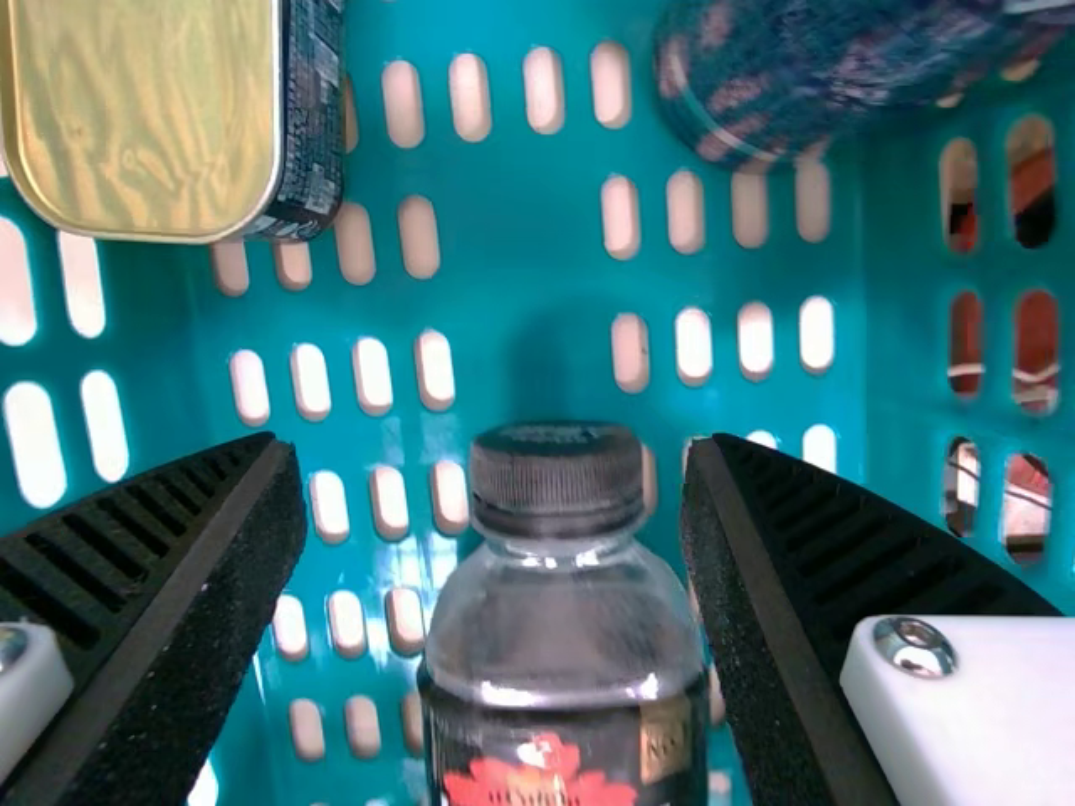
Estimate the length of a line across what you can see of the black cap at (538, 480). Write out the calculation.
Actual size ≈ 3.7 cm
Endpoints: (471, 480), (640, 480)
Apparent size = 640 − 471 = 169 px
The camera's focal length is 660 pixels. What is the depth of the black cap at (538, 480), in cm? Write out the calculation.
Distance = focal length × actual size / apparent size = 660 × 3.7 / 169 = 14.4 cm
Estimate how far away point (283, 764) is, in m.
0.205
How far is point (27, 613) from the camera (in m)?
0.074
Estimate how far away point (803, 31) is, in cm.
10.3
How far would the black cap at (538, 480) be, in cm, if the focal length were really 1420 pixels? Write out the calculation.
Distance = focal length × actual size / apparent size = 1420 × 3.7 / 169 = 31.1 cm
